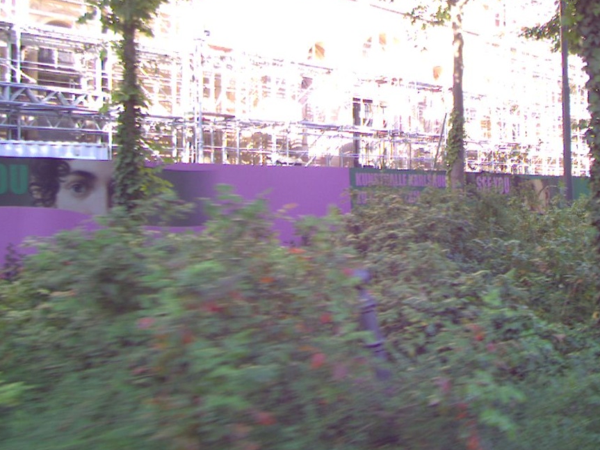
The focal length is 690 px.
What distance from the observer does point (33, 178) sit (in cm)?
888

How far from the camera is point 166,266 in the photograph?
4.85 meters

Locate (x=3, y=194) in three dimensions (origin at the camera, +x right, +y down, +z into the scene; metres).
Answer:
(-3.63, -0.37, 8.67)

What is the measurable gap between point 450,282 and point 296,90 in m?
19.7

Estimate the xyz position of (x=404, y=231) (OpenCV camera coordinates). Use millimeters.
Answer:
(1056, 58, 6910)

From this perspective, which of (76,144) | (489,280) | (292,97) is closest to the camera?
(489,280)

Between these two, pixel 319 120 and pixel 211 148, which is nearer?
pixel 211 148

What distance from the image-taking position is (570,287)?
6316 mm

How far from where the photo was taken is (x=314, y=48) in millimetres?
24981

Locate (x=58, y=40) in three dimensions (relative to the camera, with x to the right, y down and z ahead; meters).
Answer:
(-7.06, -5.20, 20.28)

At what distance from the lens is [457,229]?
24.6 feet

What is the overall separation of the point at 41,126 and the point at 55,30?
2.64 m

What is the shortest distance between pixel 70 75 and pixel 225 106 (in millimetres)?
5310

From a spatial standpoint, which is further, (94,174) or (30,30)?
(30,30)

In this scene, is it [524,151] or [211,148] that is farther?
[211,148]

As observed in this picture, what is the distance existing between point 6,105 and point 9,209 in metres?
10.7

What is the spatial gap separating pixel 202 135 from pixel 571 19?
18333 millimetres

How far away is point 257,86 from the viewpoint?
22478 mm

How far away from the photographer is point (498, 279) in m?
7.28

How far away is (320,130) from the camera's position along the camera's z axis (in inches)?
1078

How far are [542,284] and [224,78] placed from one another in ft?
54.5

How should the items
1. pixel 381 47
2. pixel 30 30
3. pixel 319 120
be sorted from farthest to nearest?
pixel 381 47 → pixel 319 120 → pixel 30 30

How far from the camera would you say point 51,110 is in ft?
60.6
